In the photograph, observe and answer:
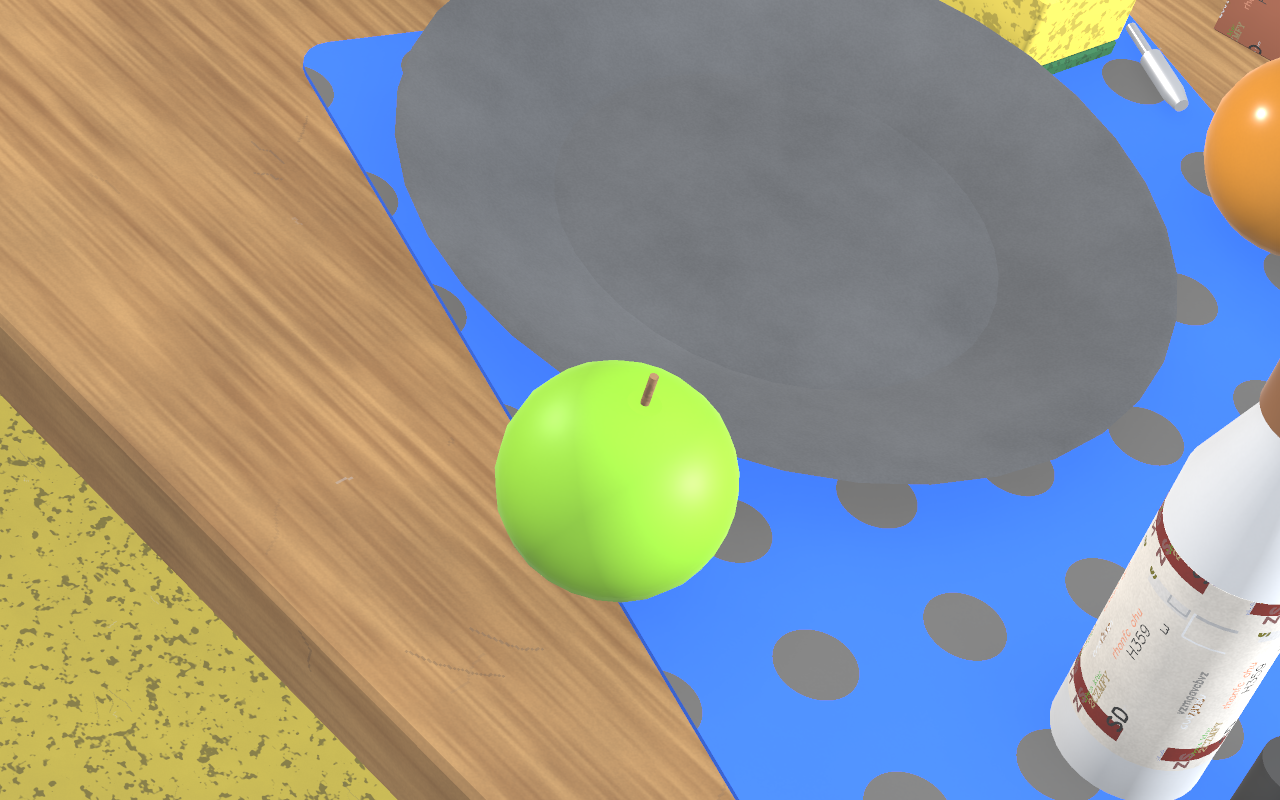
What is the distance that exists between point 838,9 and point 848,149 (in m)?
0.062

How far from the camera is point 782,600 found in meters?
0.808

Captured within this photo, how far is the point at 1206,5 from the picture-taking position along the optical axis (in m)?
1.080

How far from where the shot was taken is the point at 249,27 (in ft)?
3.049

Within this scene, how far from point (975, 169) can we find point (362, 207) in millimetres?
213

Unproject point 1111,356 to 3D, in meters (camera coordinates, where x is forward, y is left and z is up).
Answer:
(0.892, -0.147, 0.014)

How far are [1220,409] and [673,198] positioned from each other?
0.187 m

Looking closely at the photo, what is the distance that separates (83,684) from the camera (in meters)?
1.716

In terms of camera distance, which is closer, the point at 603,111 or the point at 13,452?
the point at 603,111

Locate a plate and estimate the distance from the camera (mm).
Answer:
[797,221], 921 mm

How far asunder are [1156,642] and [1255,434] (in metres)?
0.068

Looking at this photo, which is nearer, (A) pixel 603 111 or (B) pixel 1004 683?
(B) pixel 1004 683

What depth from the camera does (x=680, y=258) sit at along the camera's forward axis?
89.4cm

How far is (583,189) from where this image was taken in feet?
2.970

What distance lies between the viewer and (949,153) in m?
0.963

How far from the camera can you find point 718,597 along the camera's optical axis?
2.633 feet

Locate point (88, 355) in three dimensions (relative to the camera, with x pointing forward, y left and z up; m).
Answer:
(0.810, 0.156, 0.013)

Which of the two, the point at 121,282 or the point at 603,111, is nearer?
the point at 121,282
